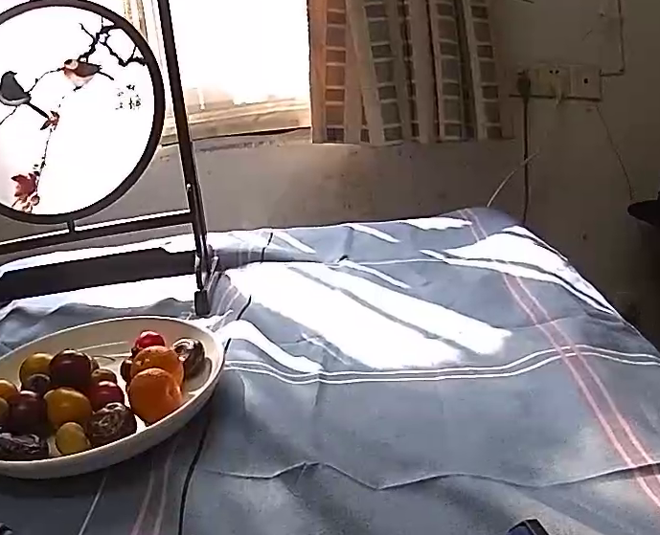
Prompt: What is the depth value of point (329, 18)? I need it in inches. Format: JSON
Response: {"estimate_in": 47.8}

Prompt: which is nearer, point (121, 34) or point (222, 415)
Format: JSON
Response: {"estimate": "point (222, 415)"}

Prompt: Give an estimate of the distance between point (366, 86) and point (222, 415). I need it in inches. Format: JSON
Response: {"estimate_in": 35.7}

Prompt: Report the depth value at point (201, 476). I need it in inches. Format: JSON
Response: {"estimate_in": 15.1}

